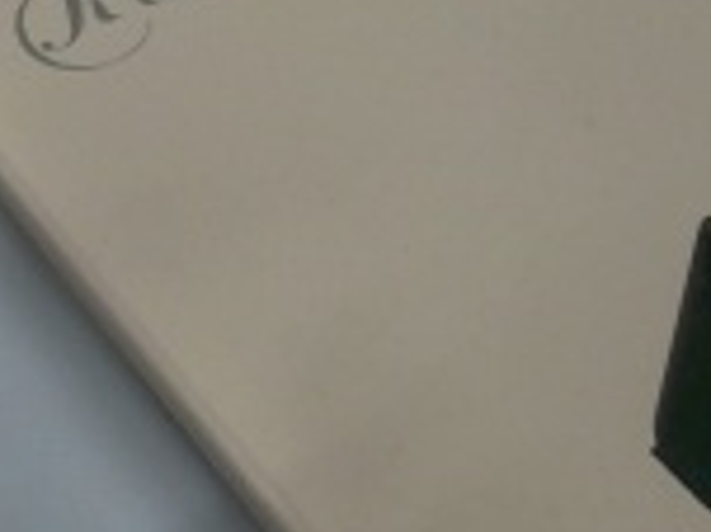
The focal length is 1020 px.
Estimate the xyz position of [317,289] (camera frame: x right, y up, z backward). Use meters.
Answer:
(-0.007, -0.004, -0.185)

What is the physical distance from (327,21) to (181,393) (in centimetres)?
10.6

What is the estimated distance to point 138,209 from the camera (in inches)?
7.33

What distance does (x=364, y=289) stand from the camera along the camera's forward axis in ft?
0.62

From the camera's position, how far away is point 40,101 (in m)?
0.20

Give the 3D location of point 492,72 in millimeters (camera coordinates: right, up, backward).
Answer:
(28, 42, -232)

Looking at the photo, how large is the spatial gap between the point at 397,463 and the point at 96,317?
0.05m

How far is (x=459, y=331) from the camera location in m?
0.19

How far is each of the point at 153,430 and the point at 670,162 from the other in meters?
0.12

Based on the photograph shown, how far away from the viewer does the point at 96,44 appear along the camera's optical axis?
0.21 m

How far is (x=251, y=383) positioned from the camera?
0.556 ft

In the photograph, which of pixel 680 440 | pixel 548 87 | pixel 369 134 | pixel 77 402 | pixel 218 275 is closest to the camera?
pixel 680 440

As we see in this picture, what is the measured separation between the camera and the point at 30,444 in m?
0.15

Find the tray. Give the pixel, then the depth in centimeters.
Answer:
[444, 138], 21.6 centimeters

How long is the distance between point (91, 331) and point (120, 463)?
2.5cm

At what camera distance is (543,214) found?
0.21 m

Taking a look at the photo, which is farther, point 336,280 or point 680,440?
point 336,280

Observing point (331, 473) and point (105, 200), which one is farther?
point (105, 200)
